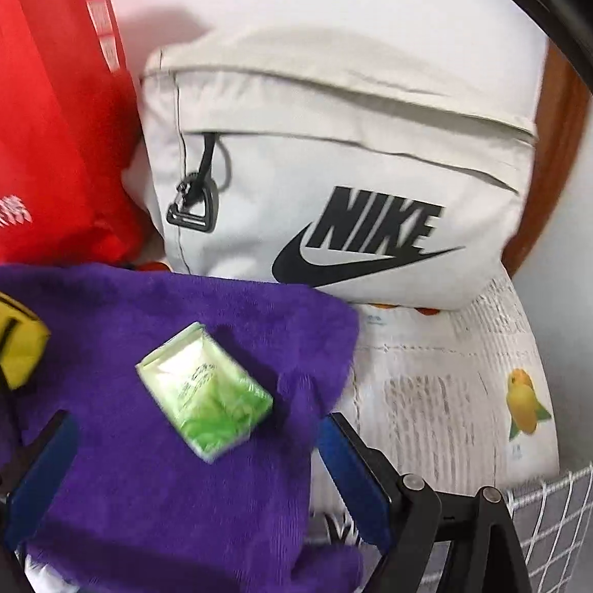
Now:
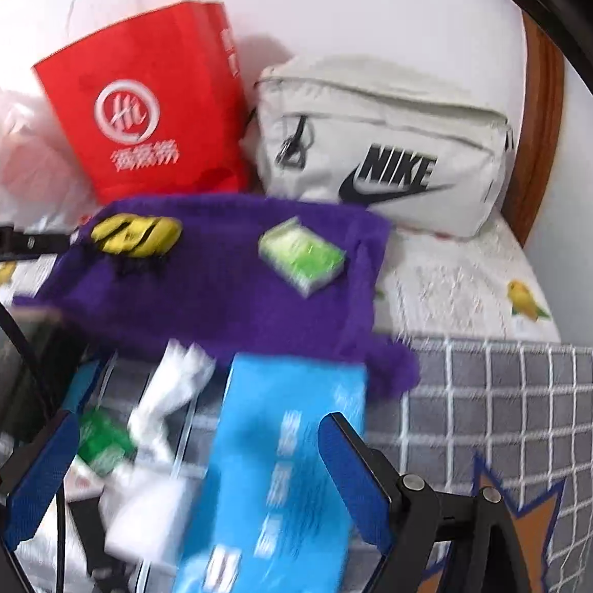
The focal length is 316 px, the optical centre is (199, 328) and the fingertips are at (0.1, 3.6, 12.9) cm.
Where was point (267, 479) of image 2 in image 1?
out of view
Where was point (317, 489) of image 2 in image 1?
out of view
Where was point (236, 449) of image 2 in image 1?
out of view
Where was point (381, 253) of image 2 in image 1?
[339, 385]
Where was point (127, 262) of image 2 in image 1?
out of view
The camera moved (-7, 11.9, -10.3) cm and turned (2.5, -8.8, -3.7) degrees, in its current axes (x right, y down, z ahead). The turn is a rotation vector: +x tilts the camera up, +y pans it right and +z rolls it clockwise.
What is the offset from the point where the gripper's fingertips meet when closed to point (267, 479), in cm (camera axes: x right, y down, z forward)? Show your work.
Match in image 1: out of view, so can't triangulate
Estimated depth ≈ 14.9 cm
Right of the camera ≈ 3.5 cm
Down from the camera ≈ 7.9 cm
From the fingertips = (right, down, depth) − fingertips = (3.5, 7.9, 14.9) − (0.1, 3.6, 12.9) = (3.4, 4.3, 2.0) cm
Between the fingers? no
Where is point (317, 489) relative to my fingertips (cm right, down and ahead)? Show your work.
Match in image 1: out of view, so can't triangulate
Estimated depth ≈ 13.8 cm
Right of the camera ≈ 6.0 cm
Down from the camera ≈ 8.3 cm
From the fingertips = (right, down, depth) − fingertips = (6.0, 8.3, 13.8) − (0.1, 3.6, 12.9) = (5.9, 4.7, 0.9) cm
Between the fingers? no
